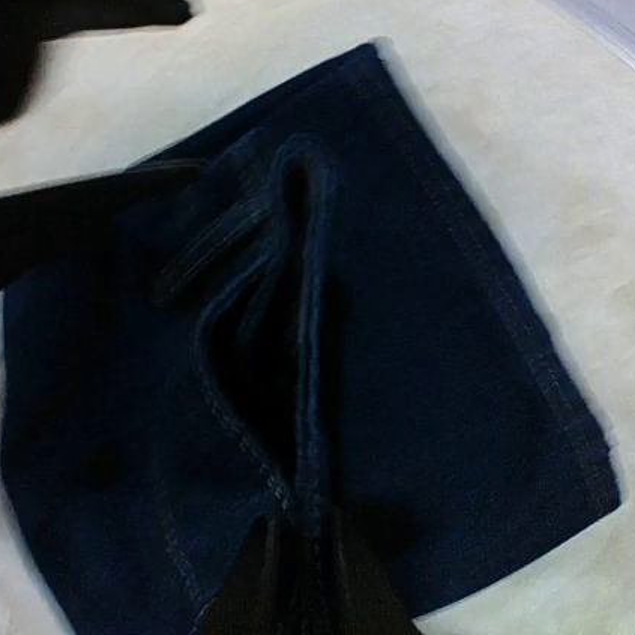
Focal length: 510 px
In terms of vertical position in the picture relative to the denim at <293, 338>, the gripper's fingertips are further down.
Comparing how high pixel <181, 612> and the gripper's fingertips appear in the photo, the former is lower.
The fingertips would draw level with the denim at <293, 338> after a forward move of 11.8 cm.
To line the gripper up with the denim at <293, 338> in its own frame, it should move 0.3 cm left and 2.6 cm down.
